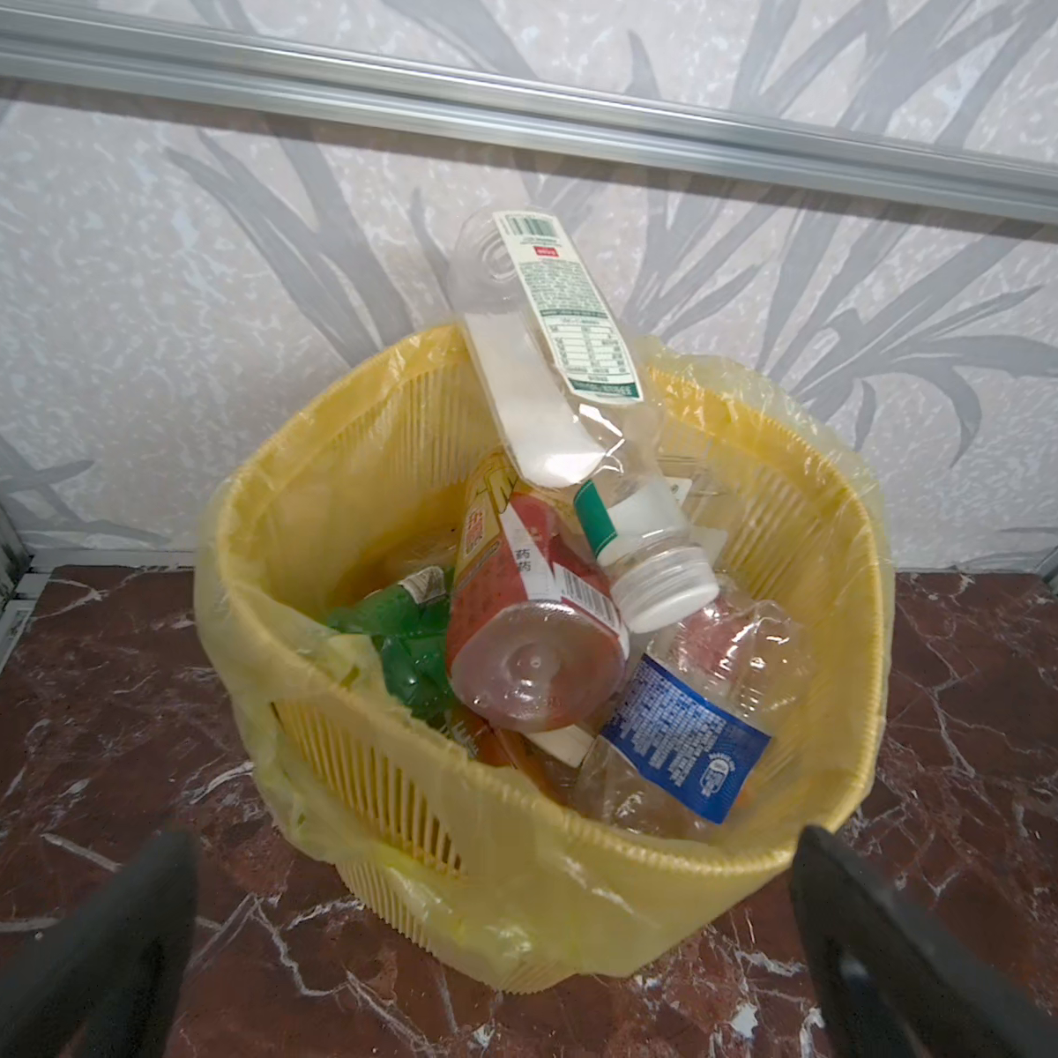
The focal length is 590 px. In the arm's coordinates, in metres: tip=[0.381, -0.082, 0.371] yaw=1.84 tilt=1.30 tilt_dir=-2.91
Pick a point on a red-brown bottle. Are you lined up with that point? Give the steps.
Red-brown bottle: at (530, 660)
Going straight down, the gripper lands: below the picture
Gap right in the picture ~ 0.031 m
Gap up in the picture ~ 0.110 m
Picture right, in the arm's axes = (cos(yaw), sin(yaw)) = (cos(1.84), sin(1.84)) = (-0.266, 0.964)
Picture up, in the arm's axes = (-sin(yaw), cos(yaw)) = (-0.964, -0.266)
Move = gap right * picture right + gap up * picture up = 0.031 * (-0.266, 0.964) + 0.110 * (-0.964, -0.266) = (-0.114, 0.001) m
Target = tip + move = (0.381, -0.082) + (-0.114, 0.001) = (0.267, -0.081) m
Length of the move = sqrt((-0.114)**2 + 0.001**2) = 0.114 m
Lined up (within 0.02 m)? 0.114 >= 0.02, so no
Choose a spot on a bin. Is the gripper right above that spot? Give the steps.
Bin: at (612, 869)
Going straight down, the gripper lands: below the picture
Gap right in the picture ~ 0.042 m
Gap up in the picture ~ 0.024 m
Picture right, in the arm's axes = (cos(yaw), sin(yaw)) = (cos(1.84), sin(1.84)) = (-0.266, 0.964)
Picture up, in the arm's axes = (-sin(yaw), cos(yaw)) = (-0.964, -0.266)
Move = gap right * picture right + gap up * picture up = 0.042 * (-0.266, 0.964) + 0.024 * (-0.964, -0.266) = (-0.034, 0.034) m
Target = tip + move = (0.381, -0.082) + (-0.034, 0.034) = (0.347, -0.048) m
Length of the move = sqrt((-0.034)**2 + 0.034**2) = 0.048 m
Lined up (within 0.02 m)? 0.048 >= 0.02, so no
